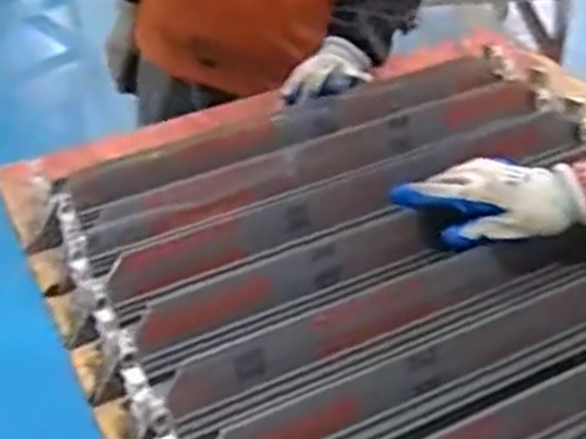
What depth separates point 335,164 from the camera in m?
0.93

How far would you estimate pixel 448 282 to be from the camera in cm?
73.9

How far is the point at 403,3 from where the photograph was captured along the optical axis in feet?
3.58

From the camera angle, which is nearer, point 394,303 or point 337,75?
point 394,303

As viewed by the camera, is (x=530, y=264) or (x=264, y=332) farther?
(x=530, y=264)

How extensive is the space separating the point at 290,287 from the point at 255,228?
67 millimetres

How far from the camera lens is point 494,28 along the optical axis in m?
2.73

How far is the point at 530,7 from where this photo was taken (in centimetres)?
267.8

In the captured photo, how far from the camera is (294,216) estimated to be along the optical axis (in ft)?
2.66

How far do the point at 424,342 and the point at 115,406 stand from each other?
25.2 cm

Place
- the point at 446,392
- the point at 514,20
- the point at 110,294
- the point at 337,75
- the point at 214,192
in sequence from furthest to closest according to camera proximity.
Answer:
1. the point at 514,20
2. the point at 337,75
3. the point at 214,192
4. the point at 110,294
5. the point at 446,392

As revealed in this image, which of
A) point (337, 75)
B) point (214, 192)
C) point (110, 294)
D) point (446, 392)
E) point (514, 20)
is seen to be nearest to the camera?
point (446, 392)

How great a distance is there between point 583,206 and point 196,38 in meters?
0.61

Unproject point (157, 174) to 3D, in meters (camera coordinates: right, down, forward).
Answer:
(-0.141, -0.047, 0.895)

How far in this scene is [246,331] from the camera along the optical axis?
2.305 ft

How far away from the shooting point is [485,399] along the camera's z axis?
65.5cm

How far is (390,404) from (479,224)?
182mm

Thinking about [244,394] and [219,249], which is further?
[219,249]

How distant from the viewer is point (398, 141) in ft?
3.11

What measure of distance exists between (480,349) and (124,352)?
0.933 ft

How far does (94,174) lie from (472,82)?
1.465 feet

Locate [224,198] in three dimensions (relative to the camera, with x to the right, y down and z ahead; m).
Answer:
(-0.068, -0.021, 0.854)

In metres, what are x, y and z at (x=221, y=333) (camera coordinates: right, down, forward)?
(-0.059, 0.094, 0.715)
